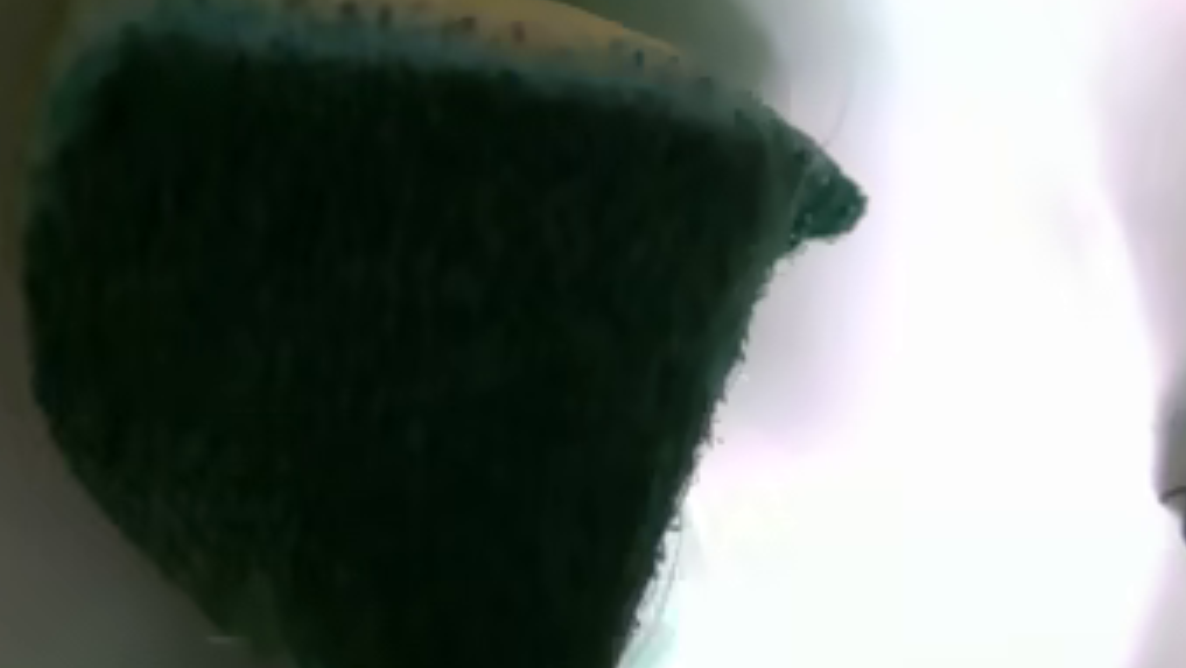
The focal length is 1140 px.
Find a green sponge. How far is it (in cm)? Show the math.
Position in the image: (421, 222)
Edges: (25, 229), (659, 541)
Span in pixels = sqrt((659 - 25)**2 + (541 - 229)**2) = 707 px
True span ~ 4.5 cm
Distance = focal length * true span / span in pixels = 1140 * 4.5 / 707 = 7.3 cm
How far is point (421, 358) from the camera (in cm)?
6.9
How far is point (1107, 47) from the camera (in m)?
0.10
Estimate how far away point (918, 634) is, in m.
0.12
